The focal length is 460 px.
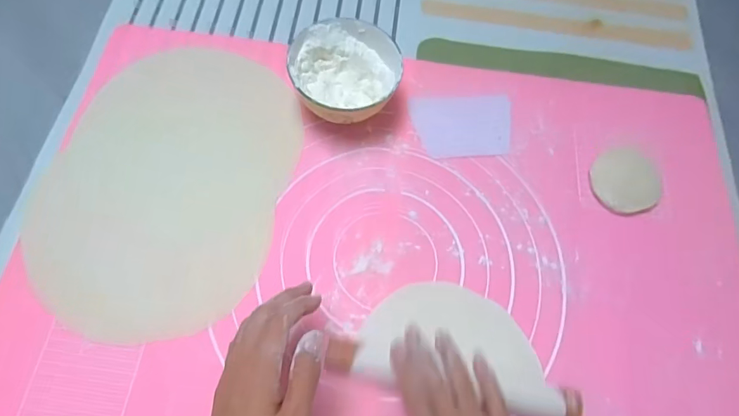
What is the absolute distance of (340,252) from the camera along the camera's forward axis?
0.45 metres

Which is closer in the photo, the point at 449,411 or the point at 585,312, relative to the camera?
the point at 449,411

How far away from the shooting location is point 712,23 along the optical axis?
122.4 cm

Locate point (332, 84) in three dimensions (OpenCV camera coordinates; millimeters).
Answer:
(-41, -135, 499)

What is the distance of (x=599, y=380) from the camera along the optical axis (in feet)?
1.35

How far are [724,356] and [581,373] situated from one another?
0.14 meters

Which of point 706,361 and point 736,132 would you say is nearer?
point 706,361

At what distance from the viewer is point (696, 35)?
0.59 metres

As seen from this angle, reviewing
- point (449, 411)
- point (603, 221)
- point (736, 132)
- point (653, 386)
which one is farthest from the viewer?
point (736, 132)

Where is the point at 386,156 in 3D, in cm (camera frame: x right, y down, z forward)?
(1.8, -5.6, 49.6)

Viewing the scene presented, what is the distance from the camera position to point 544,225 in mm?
478

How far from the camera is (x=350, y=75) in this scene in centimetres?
51.0

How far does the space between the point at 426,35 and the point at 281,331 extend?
1.403 feet

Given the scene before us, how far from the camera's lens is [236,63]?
52.6 centimetres

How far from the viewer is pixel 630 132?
509 mm

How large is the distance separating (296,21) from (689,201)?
0.49 m

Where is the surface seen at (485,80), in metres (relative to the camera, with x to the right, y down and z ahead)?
(0.133, -0.147, 0.537)

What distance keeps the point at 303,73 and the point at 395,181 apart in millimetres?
151

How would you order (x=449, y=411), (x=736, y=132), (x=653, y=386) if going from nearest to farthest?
1. (x=449, y=411)
2. (x=653, y=386)
3. (x=736, y=132)

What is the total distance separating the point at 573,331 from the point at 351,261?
0.709 feet

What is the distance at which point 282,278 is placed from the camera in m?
0.43

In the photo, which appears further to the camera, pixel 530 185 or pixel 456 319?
pixel 530 185

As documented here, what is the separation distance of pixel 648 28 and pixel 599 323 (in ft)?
1.28
